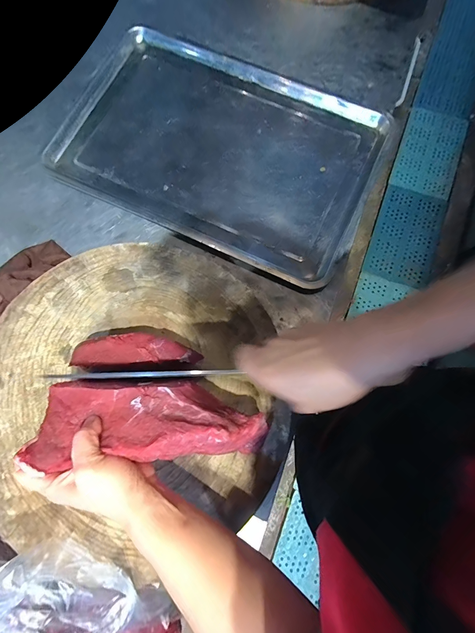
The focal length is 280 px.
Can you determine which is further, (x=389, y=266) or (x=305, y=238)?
(x=389, y=266)

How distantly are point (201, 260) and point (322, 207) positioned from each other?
0.28 m

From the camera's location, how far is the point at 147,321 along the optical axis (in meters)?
0.38

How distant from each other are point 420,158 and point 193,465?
5.795 ft

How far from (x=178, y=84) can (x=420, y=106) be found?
1.51 m

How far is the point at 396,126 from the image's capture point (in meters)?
1.42

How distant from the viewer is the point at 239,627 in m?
0.23

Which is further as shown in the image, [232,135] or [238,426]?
[232,135]

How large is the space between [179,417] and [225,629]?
16.8 centimetres

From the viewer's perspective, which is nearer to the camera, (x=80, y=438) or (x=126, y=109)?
(x=80, y=438)

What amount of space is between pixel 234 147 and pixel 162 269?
326 millimetres

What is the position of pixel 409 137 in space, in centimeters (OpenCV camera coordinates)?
(87.8, -91.4, 143.7)

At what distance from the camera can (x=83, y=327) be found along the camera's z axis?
0.38 meters

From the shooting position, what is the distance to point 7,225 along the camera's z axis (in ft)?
1.71

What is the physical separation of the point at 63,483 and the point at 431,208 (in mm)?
1728

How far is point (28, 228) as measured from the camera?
520 millimetres

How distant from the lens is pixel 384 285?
4.277 feet

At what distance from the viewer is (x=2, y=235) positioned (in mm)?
521

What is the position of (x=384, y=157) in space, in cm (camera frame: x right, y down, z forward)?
(72.0, -78.1, 138.3)

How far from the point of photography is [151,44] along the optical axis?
59.1 centimetres

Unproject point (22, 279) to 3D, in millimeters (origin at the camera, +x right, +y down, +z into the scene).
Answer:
(-338, -58, 443)

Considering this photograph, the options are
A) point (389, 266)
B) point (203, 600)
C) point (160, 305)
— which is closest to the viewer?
point (203, 600)

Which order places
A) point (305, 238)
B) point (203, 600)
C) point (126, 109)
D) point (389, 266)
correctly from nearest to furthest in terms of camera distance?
point (203, 600) → point (305, 238) → point (126, 109) → point (389, 266)
